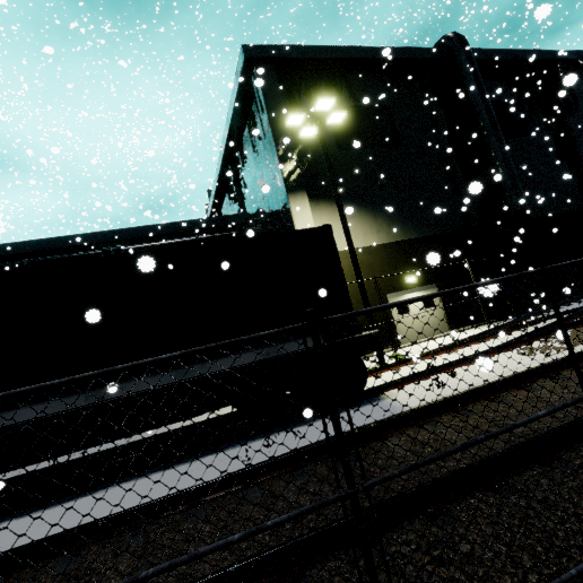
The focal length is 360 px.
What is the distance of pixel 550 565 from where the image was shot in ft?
9.33

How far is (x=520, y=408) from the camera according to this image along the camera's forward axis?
19.0 feet

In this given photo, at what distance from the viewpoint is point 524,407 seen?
5.80 metres

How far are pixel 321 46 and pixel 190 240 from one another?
13759 millimetres

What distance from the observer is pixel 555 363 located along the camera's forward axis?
708cm

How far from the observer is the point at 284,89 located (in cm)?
1798

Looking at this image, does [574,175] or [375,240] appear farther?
[574,175]

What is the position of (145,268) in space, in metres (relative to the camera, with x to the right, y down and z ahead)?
(-1.38, -0.23, 3.35)

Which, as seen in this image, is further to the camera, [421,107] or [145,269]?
[421,107]

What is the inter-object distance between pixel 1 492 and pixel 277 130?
52.6 ft

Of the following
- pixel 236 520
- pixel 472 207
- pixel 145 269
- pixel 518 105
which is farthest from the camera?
pixel 518 105

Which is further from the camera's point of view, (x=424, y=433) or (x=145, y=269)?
(x=424, y=433)

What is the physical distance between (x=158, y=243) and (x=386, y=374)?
1781cm

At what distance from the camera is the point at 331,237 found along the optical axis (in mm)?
8447

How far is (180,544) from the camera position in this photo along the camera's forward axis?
412 cm

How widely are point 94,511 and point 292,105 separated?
18044 millimetres

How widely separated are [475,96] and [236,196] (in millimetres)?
16241

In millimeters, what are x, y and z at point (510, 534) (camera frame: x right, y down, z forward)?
(1772, 1960, 3167)

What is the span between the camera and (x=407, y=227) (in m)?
18.8

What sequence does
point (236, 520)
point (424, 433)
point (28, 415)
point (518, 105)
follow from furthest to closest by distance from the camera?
point (518, 105) > point (28, 415) > point (424, 433) > point (236, 520)

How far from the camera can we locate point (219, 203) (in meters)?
34.4

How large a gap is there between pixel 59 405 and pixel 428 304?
16.5 m

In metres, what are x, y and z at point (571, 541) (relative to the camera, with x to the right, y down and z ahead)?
(2.14, 1.90, 3.01)
